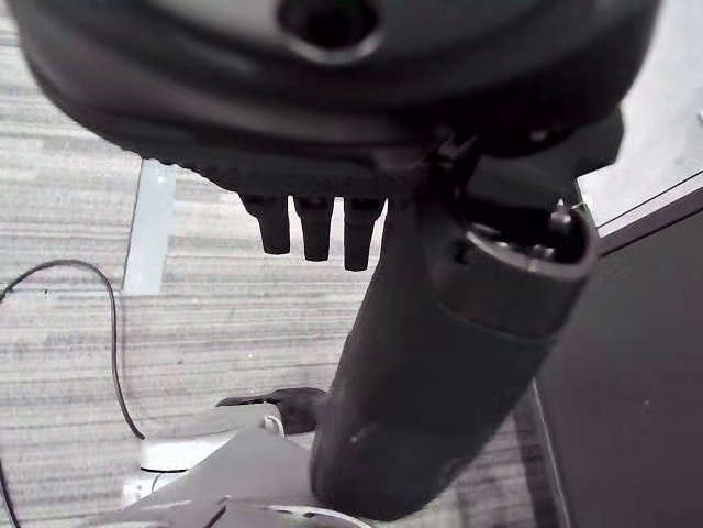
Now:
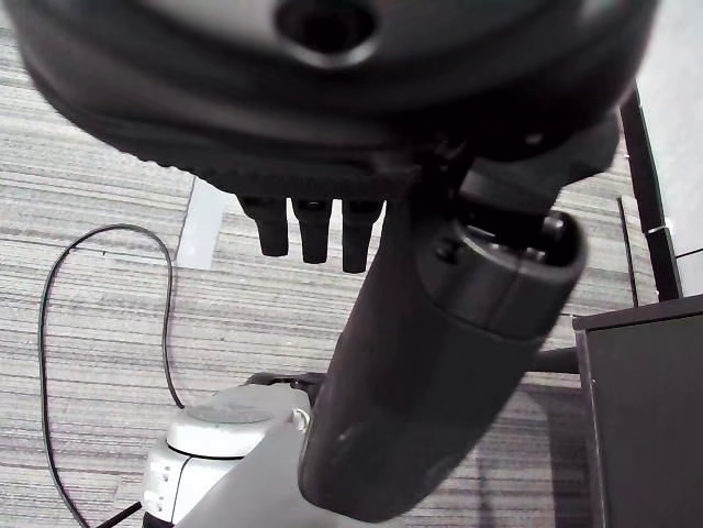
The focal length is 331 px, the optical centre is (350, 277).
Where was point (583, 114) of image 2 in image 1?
on the gripper
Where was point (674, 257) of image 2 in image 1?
out of view
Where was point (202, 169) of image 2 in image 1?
on the gripper
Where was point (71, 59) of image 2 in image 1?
on the gripper
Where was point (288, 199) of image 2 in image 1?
on the gripper
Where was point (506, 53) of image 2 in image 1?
on the gripper
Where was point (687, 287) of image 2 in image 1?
out of view
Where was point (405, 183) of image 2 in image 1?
on the gripper
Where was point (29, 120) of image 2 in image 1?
hidden
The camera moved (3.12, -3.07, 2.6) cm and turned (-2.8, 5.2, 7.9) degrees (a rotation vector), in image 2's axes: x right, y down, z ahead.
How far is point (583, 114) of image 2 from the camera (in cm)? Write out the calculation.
Same point in image 1: it moves with the camera, so can't triangulate
Depth ≈ 5.1 cm
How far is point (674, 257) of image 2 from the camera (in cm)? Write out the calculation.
Same point in image 1: out of view, so can't triangulate
Depth ≈ 55.1 cm
